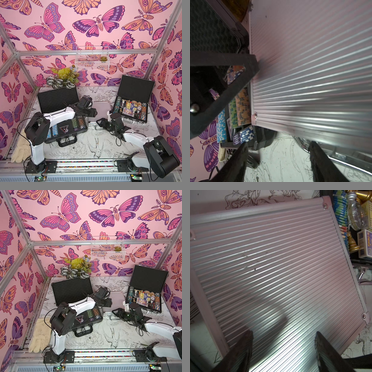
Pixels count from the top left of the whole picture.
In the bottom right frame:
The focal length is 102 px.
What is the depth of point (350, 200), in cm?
23.9
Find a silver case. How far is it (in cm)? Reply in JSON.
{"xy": [269, 265], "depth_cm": 11.3}
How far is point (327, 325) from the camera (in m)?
0.14
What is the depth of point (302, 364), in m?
0.11
